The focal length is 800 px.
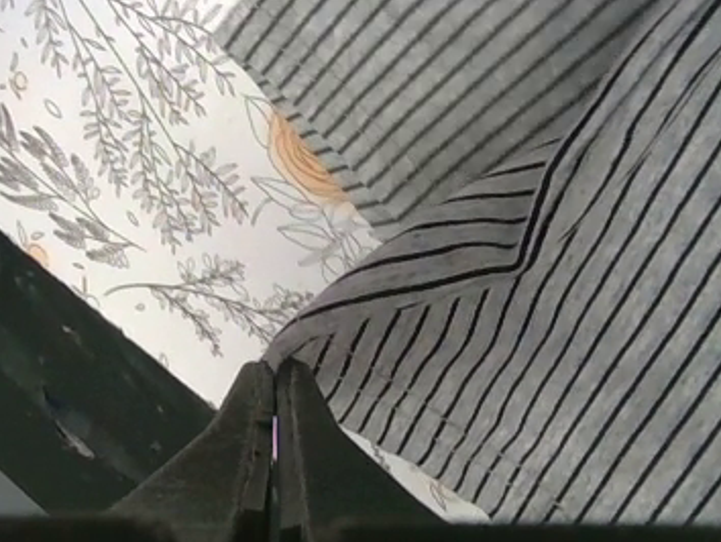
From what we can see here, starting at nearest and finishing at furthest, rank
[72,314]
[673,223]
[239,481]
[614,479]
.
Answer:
1. [239,481]
2. [673,223]
3. [614,479]
4. [72,314]

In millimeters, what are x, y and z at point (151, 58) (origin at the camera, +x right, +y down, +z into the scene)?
(-65, -66, 245)

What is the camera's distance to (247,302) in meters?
0.26

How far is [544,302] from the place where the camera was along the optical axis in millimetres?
210

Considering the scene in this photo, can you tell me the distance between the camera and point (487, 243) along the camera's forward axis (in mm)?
206

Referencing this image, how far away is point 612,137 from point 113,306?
184mm

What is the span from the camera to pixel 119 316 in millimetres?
290

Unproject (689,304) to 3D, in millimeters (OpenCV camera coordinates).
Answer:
(78, 8, 197)

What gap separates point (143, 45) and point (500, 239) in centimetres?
12.6

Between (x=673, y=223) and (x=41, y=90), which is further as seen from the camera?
(x=41, y=90)

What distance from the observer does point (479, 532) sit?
34 millimetres

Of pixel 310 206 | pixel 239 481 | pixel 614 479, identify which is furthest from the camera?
pixel 310 206

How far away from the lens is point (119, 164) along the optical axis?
265mm

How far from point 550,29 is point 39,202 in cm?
19.1

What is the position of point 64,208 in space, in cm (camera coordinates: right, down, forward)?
(-10.8, -2.3, 28.3)

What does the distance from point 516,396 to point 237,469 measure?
14.3cm

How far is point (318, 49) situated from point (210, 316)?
0.10 m

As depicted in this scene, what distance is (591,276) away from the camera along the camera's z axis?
20.4cm

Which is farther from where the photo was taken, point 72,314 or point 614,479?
point 72,314

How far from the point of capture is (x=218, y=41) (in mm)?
230

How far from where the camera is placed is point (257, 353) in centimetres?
26.8

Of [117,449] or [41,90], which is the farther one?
[117,449]

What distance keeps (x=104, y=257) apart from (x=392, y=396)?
121 millimetres
